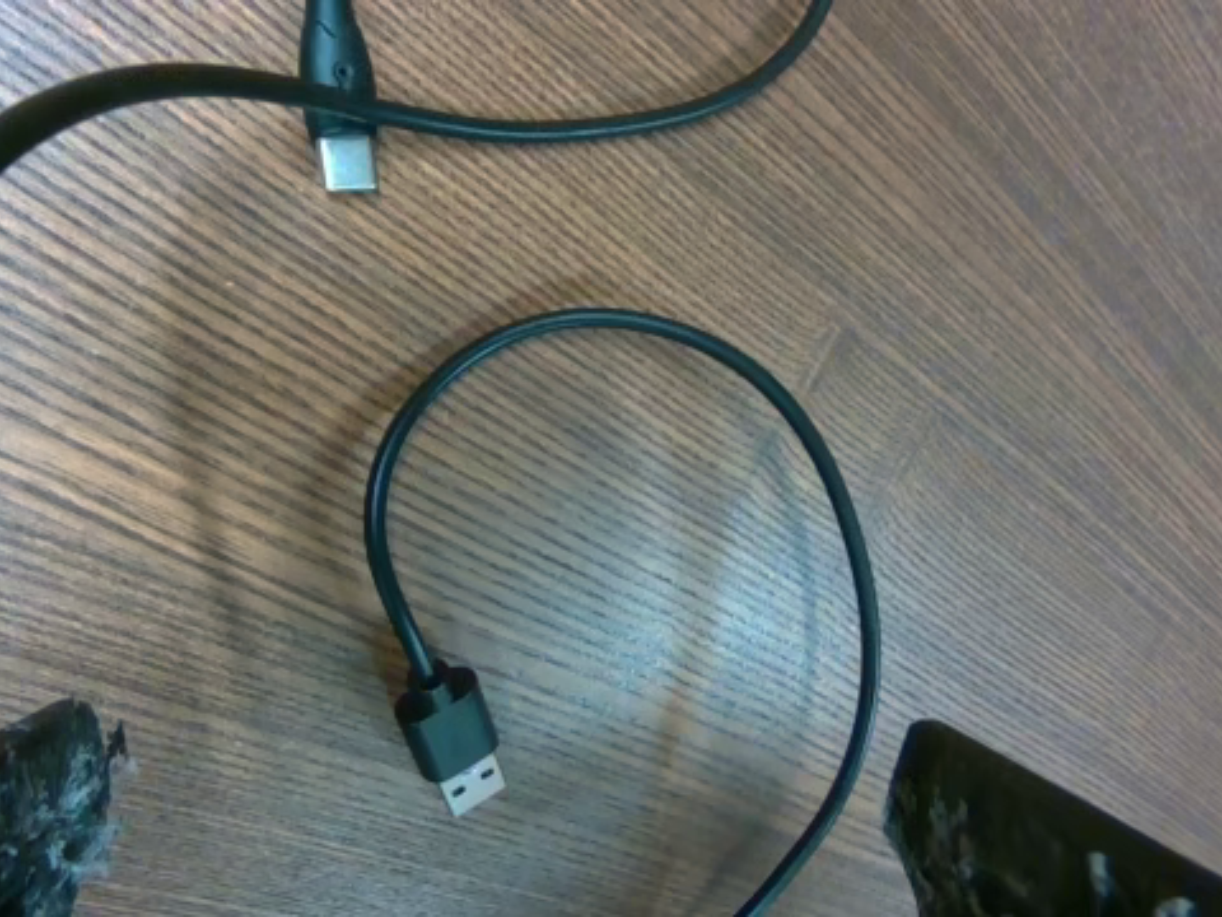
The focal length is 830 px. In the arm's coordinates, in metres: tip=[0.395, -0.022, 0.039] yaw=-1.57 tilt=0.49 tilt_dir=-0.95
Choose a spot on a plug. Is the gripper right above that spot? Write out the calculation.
Plug: at (444, 714)
Going straight down, the gripper lands at: (391, 614)
Error right in the picture ≈ 0.008 m
Error up in the picture ≈ -0.018 m
Picture right, in the arm's axes = (cos(yaw), sin(yaw)) = (cos(-1.57), sin(-1.57)) = (0.001, -1.000)
Picture up, in the arm's axes = (-sin(yaw), cos(yaw)) = (1.000, 0.001)
Move = error right · picture right + error up · picture up = 0.008 · (0.001, -1.000) + (-0.018) · (1.000, 0.001) = (-0.018, -0.008) m
Target = tip + move = (0.395, -0.022) + (-0.018, -0.008) = (0.377, -0.030) m
Length of the move = √((-0.018)² + (-0.008)²) = 0.01970 m
Lined up (within 0.02 m)? 0.01970 < 0.02, so yes
